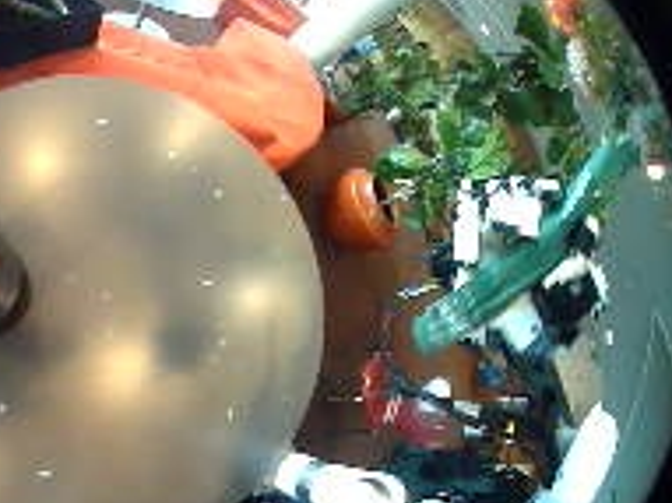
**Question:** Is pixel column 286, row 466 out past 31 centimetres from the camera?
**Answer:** Yes.

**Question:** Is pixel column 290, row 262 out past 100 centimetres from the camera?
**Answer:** No.

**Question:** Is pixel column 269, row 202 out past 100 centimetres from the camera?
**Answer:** No.

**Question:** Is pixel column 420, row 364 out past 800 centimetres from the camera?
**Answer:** No.

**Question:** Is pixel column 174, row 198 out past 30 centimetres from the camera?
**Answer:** Yes.

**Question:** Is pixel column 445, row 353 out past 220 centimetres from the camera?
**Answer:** Yes.

